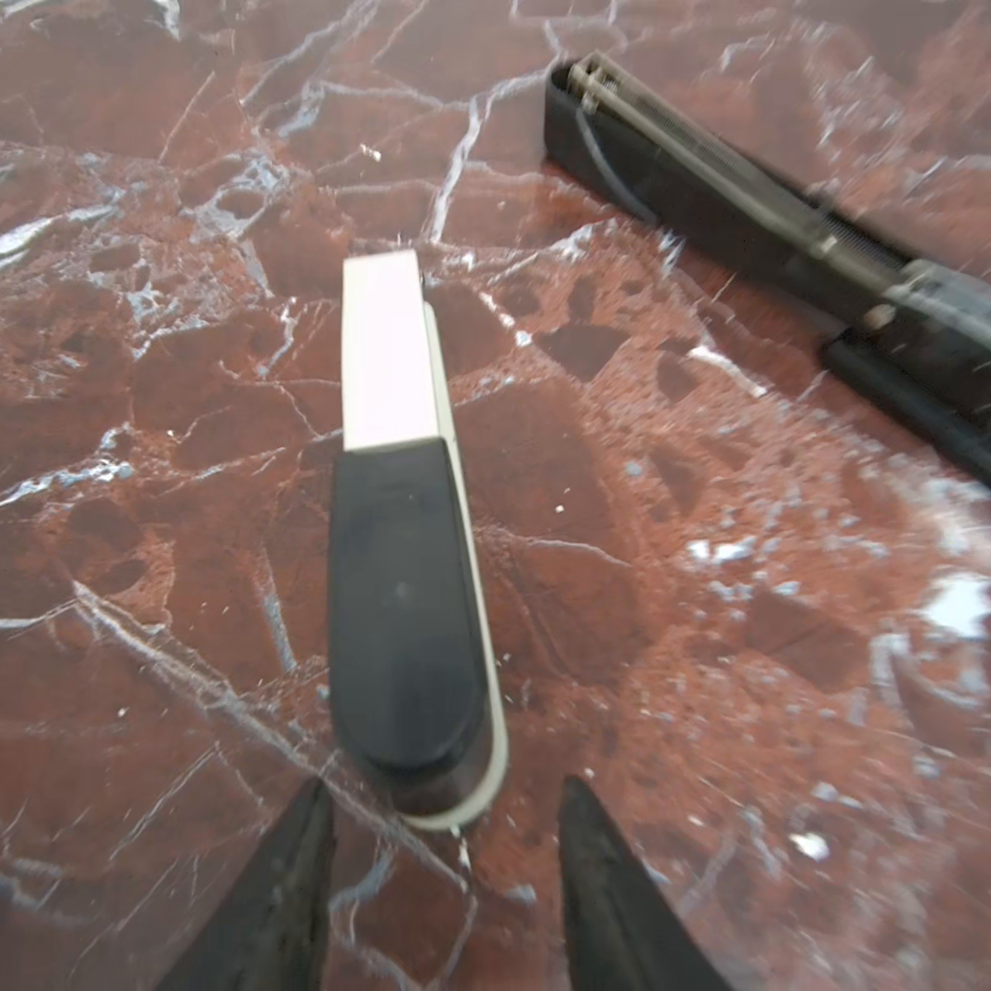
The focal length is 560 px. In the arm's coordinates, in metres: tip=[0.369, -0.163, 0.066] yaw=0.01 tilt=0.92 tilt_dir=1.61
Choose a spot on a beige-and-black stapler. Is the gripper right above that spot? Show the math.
Beige-and-black stapler: at (399, 548)
Going straight down, the gripper lands at: (438, 815)
Error right in the picture: about -0.008 m
Error up in the picture: about 0.042 m
Picture right, in the arm's axes = (cos(yaw), sin(yaw)) = (cos(0.01), sin(0.01)) = (1.000, 0.010)
Picture up, in the arm's axes = (-sin(yaw), cos(yaw)) = (-0.010, 1.000)
Move = error right * picture right + error up * picture up = -0.008 * (1.000, 0.010) + 0.042 * (-0.010, 1.000) = (-0.008, 0.042) m
Goal = tip + move = (0.369, -0.163) + (-0.008, 0.042) = (0.361, -0.121) m
Distance to move = sqrt((-0.008)^2 + 0.042^2) = 0.043 m
Lined up (within 0.02 m)? 0.043 >= 0.02, so no
